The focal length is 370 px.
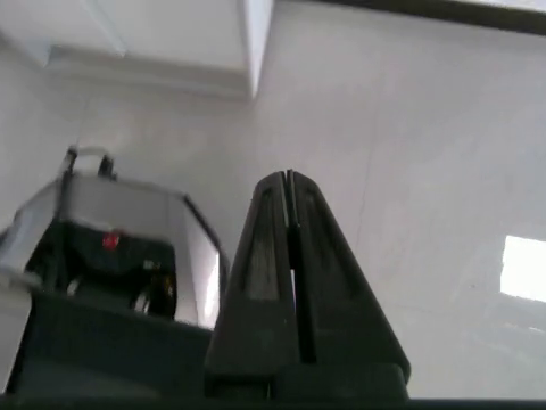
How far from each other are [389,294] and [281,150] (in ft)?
1.506

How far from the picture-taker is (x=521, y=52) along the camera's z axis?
0.949 m

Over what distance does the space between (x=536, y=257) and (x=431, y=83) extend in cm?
50.5

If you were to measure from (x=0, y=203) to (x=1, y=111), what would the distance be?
0.257 meters

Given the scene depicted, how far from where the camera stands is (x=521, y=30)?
0.954 meters

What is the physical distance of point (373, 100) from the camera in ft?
3.171

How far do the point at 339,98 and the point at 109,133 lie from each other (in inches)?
24.49

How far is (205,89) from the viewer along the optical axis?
972 mm

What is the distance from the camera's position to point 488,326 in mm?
940

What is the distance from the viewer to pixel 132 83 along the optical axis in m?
0.986

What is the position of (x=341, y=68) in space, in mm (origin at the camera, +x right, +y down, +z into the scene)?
(178, -354, 971)

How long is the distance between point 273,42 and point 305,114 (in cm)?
20.7

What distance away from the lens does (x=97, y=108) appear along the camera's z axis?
0.994 m

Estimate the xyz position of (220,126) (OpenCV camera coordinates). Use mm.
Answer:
(-141, -207, 983)

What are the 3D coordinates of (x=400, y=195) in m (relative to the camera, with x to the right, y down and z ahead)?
(0.325, -0.025, 0.958)

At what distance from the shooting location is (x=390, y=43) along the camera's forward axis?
966 mm

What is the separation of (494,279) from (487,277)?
0.057ft

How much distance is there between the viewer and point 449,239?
37.37 inches
